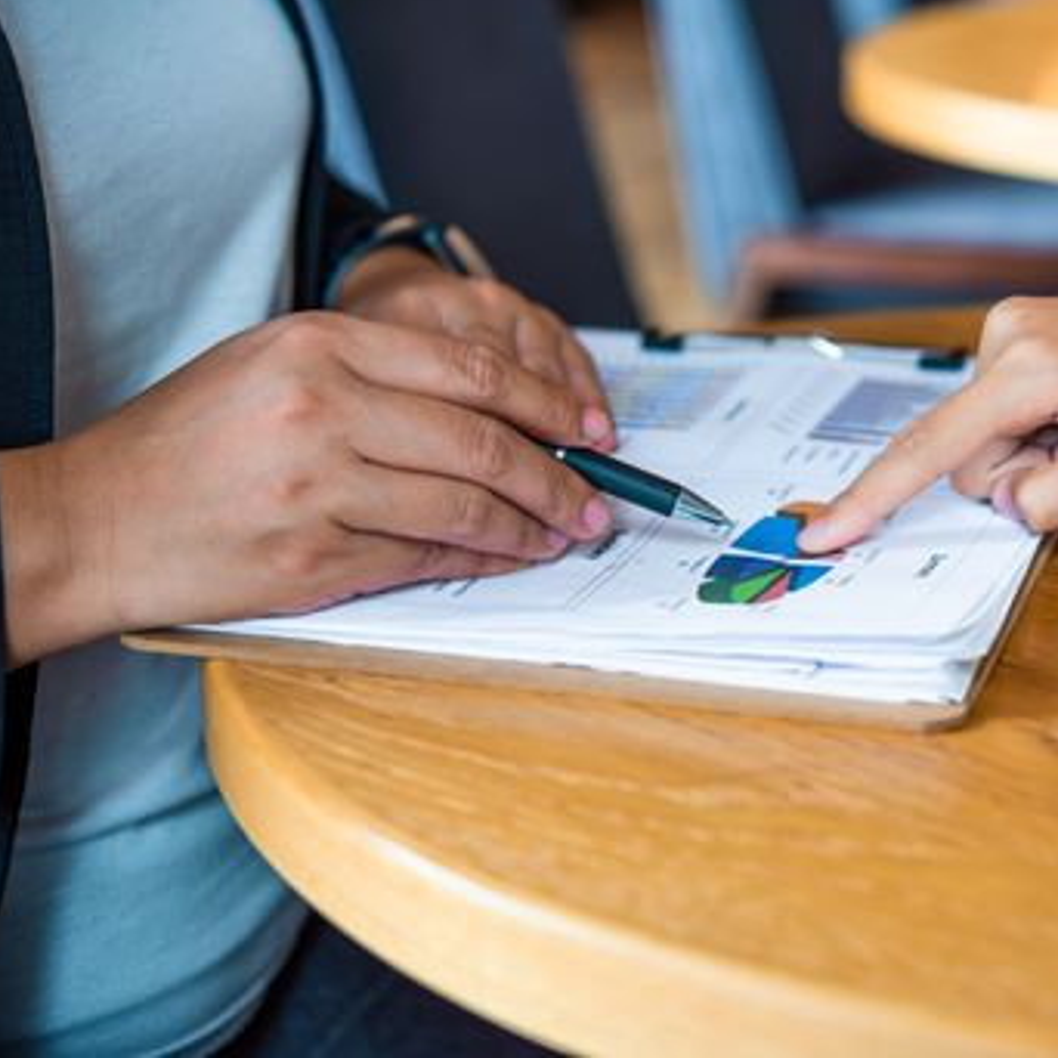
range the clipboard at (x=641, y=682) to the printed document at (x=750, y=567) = 6.5 cm
